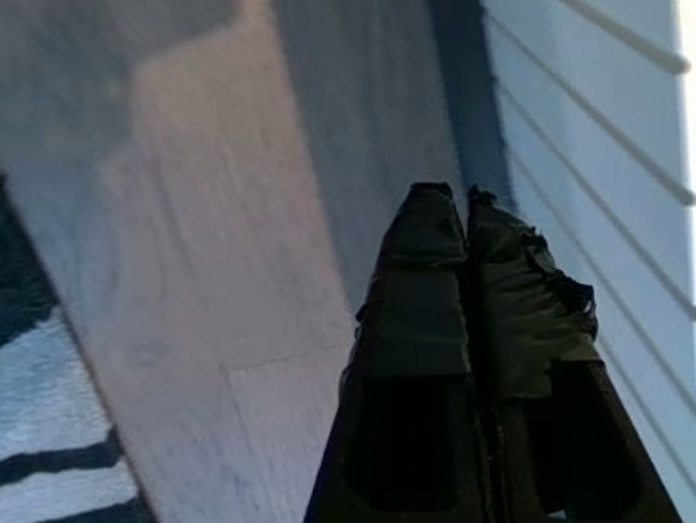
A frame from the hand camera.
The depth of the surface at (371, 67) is 542 mm.
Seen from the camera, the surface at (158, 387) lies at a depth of 621 mm.
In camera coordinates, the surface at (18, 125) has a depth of 536 mm.
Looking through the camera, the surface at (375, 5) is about 526 mm away.
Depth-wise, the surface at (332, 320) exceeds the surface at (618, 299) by 430 mm.
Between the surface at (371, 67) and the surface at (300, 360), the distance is 202 mm.
